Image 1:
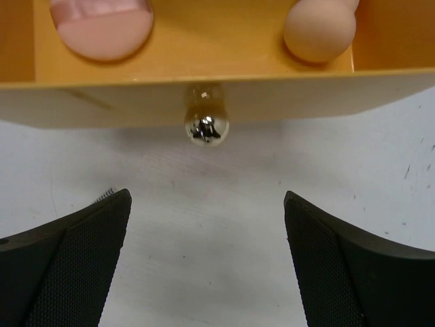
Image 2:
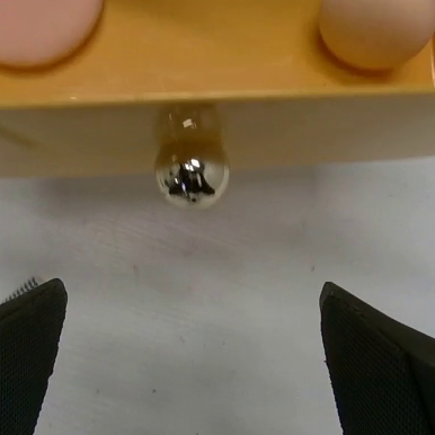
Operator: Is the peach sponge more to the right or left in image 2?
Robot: right
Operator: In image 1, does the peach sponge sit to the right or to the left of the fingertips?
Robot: right
